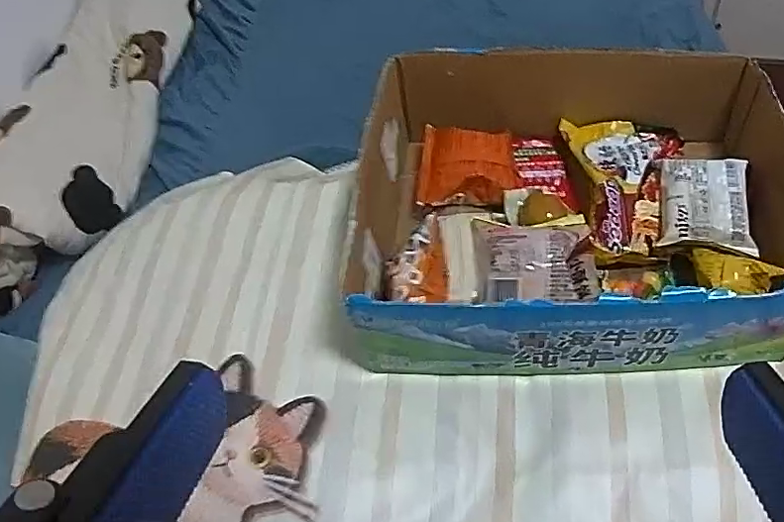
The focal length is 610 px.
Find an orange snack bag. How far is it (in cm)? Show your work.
Pixel: (468, 164)
Edges: (419, 165), (516, 174)
Span in the image = sqrt((516 - 419)^2 + (174 - 165)^2) = 97 px
Real span ≈ 8.5 cm
Distance from the camera = focal length * real span / span in the image = 610 * 8.5 / 97 = 53.5 cm
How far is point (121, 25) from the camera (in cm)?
114.3
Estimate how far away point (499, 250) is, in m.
0.43
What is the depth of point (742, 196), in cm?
45.9
